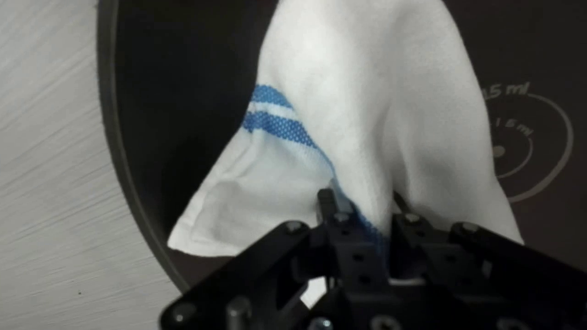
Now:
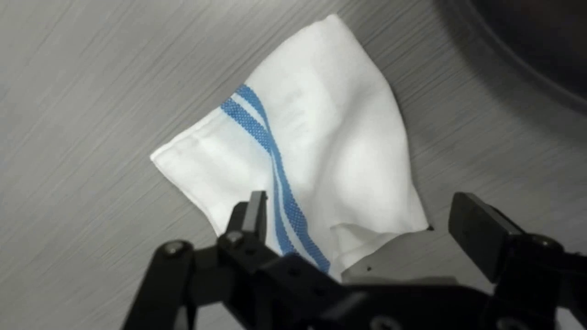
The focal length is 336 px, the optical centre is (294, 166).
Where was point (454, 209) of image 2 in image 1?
on the gripper
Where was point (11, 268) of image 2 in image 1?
out of view
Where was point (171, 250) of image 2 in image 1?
on the gripper
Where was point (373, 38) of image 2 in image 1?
hidden
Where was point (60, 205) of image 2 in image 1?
out of view
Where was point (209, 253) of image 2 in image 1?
on the gripper
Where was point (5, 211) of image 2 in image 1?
out of view
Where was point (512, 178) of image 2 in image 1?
out of view
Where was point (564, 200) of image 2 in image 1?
out of view
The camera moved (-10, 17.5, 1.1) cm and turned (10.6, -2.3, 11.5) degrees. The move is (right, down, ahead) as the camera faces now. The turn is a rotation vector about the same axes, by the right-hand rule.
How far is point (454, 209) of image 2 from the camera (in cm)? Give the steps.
Match in image 1: it moves with the camera, so can't triangulate
Depth ≈ 15.9 cm
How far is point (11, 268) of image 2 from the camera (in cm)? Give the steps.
Match in image 1: out of view, so can't triangulate
Depth ≈ 33.3 cm
